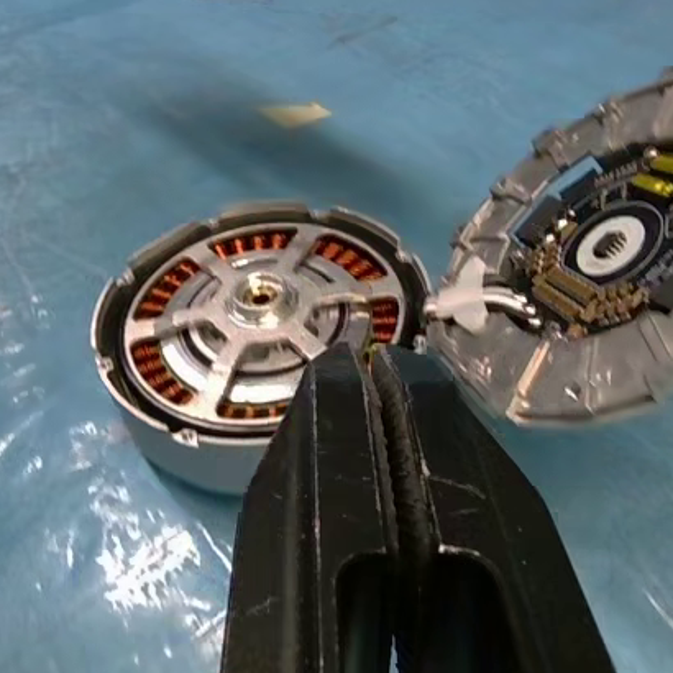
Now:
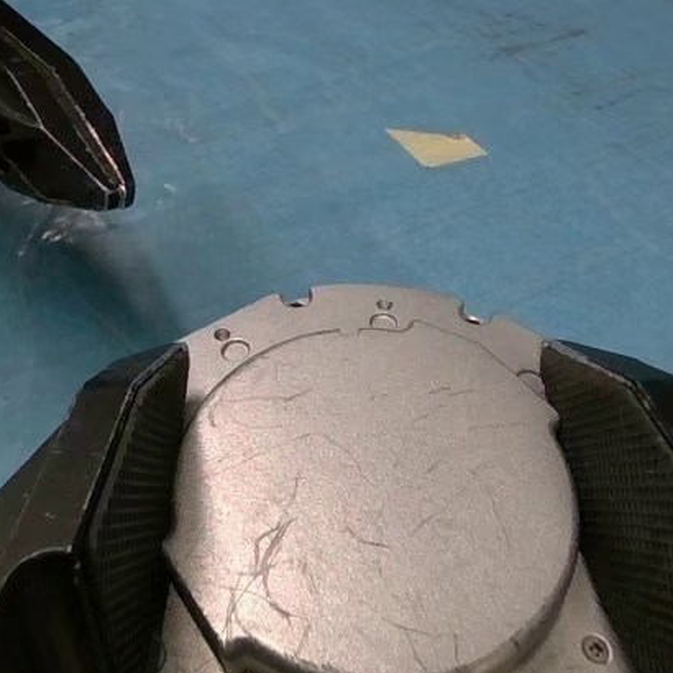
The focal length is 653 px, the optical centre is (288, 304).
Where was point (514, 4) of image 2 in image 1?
[344, 4]
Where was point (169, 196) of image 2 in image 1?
[105, 176]
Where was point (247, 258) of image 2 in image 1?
[170, 206]
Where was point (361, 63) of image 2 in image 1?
[232, 63]
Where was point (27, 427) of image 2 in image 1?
[39, 330]
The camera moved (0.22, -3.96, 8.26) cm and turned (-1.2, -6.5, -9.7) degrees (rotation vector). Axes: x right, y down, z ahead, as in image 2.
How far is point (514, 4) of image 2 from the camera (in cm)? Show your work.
In image 1: (344, 4)
Lens distortion: small
Without the rotation = (344, 4) rotated by (1.2, 6.5, 9.7) degrees = (473, 1)
Parallax in x = 473 − 514 = -41 px
Pixels from centre = 473 − 288 = 185 px
Depth = (focal length × move right − pixels from centre × move ahead) ÷ parallax = (653 × 0.22 − 185 × 8.26) ÷ (-41) = (143.66 − 1528.1) ÷ (-41) = -1384.44 ÷ (-41) = 33.8 cm
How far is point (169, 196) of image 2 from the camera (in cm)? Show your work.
In image 1: (105, 176)
Lens distortion: small
Without the rotation = (105, 176) rotated by (1.2, 6.5, 9.7) degrees = (206, 143)
Parallax in y = 143 − 196 = -53 px
Pixels from centre = 143 − 304 = -161 px
Depth = (focal length × move down − pixels from centre × move ahead) ÷ parallax = (653 × (-3.96) − (-161) × 8.26) ÷ (-53) = (-2585.88 − (-1329.86)) ÷ (-53) = -1256.02 ÷ (-53) = 23.7 cm
